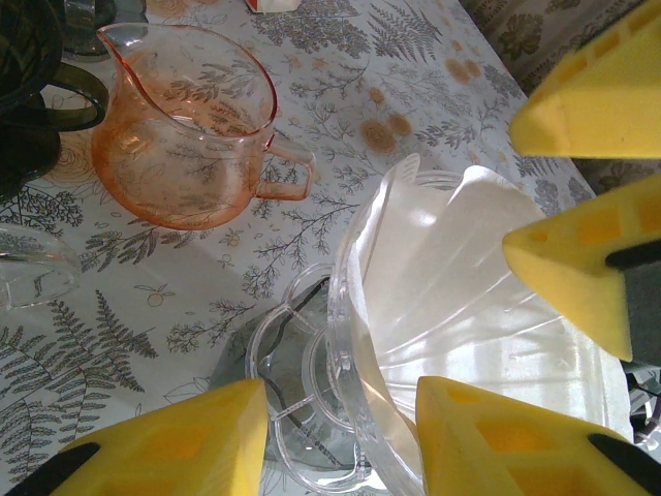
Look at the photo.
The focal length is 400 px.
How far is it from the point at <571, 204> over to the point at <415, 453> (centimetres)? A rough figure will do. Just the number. 55
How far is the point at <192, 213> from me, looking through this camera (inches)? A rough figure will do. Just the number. 10
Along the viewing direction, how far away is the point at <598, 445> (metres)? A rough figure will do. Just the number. 0.06
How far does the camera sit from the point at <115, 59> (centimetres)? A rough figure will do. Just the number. 19
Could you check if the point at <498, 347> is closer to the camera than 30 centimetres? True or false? true
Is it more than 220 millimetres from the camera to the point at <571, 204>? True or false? true
